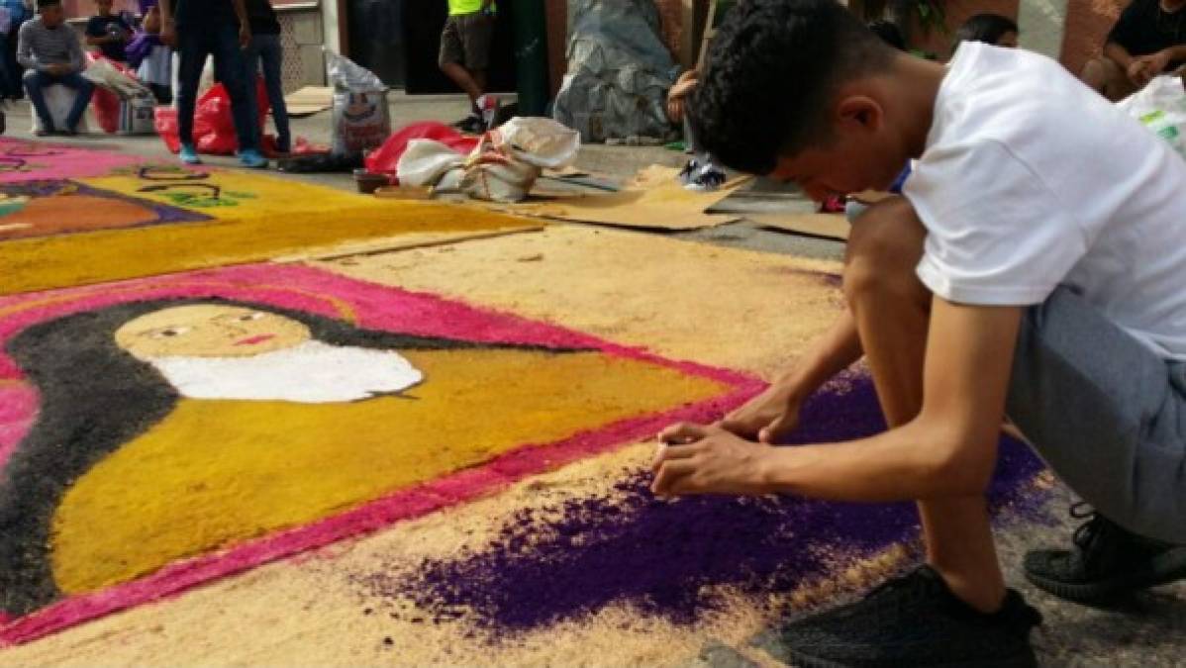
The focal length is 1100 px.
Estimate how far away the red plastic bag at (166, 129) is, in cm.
764.5
